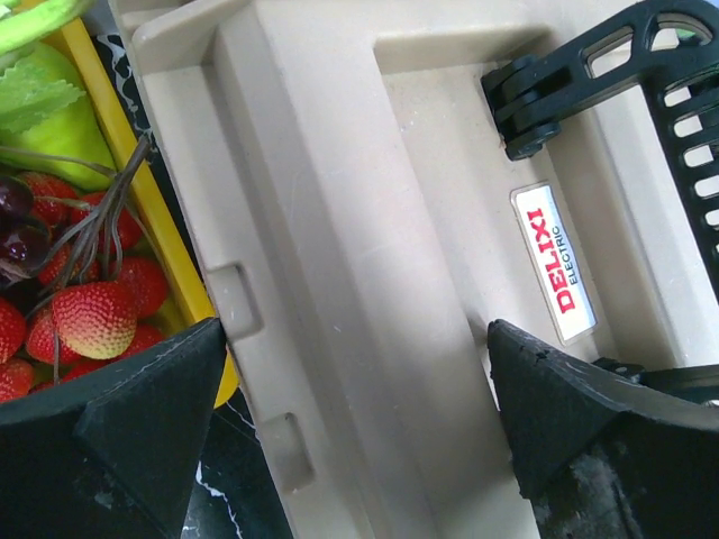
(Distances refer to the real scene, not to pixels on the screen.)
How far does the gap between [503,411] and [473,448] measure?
2.0cm

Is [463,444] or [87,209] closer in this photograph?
[463,444]

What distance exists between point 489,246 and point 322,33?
0.090 m

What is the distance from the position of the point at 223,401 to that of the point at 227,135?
0.162 meters

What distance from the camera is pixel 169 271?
23.4cm

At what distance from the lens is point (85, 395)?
8.2 centimetres

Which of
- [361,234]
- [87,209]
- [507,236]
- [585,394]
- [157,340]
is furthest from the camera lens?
[157,340]

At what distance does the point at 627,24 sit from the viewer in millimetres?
139

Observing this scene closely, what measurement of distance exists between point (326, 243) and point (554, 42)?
13.0cm

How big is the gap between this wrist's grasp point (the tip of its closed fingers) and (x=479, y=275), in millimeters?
48

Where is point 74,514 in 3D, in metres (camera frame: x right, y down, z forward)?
(-0.048, 0.040, 0.073)

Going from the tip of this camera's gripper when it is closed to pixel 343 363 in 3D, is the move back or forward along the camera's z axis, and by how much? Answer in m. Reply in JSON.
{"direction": "back", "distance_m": 0.036}

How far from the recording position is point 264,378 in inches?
4.81

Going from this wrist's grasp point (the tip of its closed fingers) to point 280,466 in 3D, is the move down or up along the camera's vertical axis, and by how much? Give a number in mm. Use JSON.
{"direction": "down", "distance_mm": 35}

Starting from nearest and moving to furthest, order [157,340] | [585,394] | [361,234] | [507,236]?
[585,394] → [361,234] → [507,236] → [157,340]

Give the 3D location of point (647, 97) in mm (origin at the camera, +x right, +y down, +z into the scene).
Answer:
(92, -57, 139)

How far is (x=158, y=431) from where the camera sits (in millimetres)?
100

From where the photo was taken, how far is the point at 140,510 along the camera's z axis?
92mm

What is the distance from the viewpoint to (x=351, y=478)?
12.6 centimetres

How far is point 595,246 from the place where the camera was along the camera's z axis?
180mm

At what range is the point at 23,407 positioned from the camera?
0.075 metres

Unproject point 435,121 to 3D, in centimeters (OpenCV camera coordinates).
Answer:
(2.6, -5.4, 15.6)

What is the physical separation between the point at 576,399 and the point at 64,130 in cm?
24.4

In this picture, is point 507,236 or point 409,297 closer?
point 409,297

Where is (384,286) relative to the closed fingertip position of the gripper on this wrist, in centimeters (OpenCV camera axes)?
(0.8, -1.6, -3.6)

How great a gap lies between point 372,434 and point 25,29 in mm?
177

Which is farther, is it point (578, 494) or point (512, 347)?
point (512, 347)
